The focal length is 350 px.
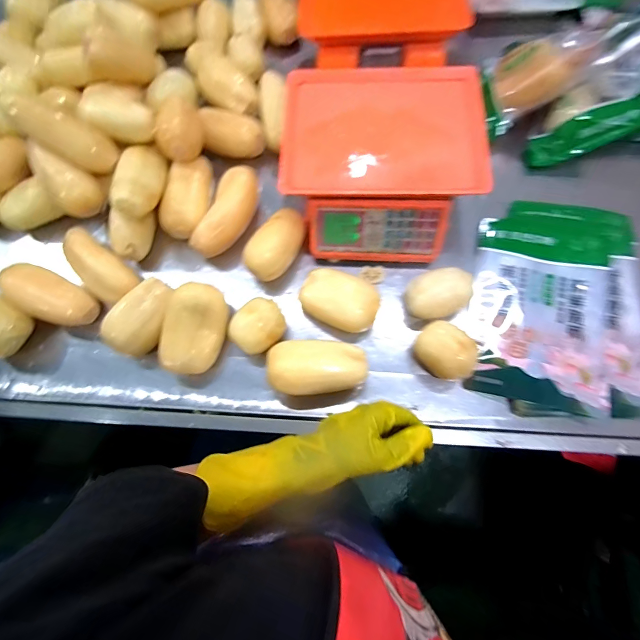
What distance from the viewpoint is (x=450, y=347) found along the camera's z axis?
0.492m

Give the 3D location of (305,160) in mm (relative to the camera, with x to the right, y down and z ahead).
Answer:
(-21, -238, 528)

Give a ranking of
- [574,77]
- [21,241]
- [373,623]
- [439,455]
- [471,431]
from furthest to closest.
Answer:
[439,455] > [21,241] > [574,77] > [471,431] > [373,623]

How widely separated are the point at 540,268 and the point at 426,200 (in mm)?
212

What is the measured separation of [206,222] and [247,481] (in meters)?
0.392

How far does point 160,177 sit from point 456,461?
3.811ft

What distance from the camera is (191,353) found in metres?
0.525

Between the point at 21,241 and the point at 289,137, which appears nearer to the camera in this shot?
the point at 289,137

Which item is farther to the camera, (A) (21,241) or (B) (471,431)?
(A) (21,241)

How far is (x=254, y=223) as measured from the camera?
0.619 m

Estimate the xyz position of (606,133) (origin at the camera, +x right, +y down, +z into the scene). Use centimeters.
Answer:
(47.0, -30.6, 57.8)

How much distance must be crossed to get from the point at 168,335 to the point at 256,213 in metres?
0.257

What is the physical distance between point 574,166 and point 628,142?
7.9 cm

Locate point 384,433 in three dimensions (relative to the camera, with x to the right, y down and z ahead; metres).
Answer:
(0.068, 0.120, 0.374)

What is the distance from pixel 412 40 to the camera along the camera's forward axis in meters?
0.598

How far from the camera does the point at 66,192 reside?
1.883ft

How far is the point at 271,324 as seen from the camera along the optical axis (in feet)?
1.724

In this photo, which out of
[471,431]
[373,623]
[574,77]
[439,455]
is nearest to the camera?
[373,623]

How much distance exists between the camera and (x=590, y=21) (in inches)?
25.52

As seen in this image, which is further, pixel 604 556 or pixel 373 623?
pixel 604 556

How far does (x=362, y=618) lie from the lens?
0.203 metres

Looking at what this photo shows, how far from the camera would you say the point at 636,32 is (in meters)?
0.503

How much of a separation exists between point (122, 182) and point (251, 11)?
47.2 cm
